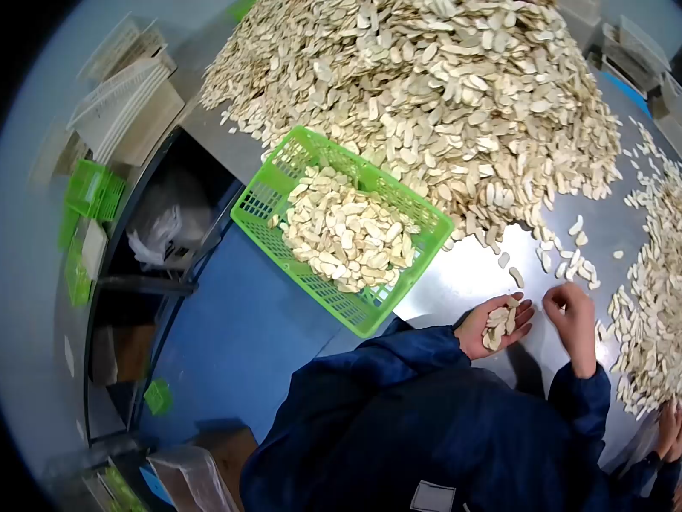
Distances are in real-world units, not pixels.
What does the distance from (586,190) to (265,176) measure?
676 millimetres

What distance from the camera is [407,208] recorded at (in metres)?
0.448

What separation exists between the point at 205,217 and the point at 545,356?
5.210 ft

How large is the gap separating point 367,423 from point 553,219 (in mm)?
489

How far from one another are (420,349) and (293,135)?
0.435 metres

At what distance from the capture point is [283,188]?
1.717 feet

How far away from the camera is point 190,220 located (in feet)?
3.976

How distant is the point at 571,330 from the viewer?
226 mm

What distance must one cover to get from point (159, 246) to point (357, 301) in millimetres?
1035

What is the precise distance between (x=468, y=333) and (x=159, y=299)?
1.636 m

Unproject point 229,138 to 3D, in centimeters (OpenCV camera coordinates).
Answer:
(-31.4, -32.2, 62.6)

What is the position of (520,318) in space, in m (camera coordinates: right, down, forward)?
(0.283, 0.097, 0.337)

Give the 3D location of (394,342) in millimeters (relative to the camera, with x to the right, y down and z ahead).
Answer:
(78, 128, 371)

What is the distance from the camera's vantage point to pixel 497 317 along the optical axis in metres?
0.342

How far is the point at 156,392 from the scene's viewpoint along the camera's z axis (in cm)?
140.3

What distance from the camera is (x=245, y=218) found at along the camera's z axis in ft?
1.546

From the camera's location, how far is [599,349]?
302 mm

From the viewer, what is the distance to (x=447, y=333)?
1.174 feet
